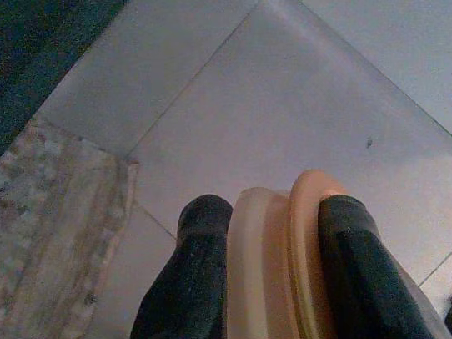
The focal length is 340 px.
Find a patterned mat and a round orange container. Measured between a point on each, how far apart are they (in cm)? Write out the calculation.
Patterned mat: pixel (52, 235), depth ≈ 62.1 cm
Round orange container: pixel (269, 293), depth ≈ 7.1 cm
Offset in the image plane ≈ 36.5 cm
Depth offset = 62.1 - 7.1 = 55.0 cm
Distance = √(offset in the image plane² + depth offset²) = √(36.5² + 55.0²) = 66.0 cm
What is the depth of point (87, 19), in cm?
58.3
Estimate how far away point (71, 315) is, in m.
0.630
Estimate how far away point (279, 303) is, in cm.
7.0
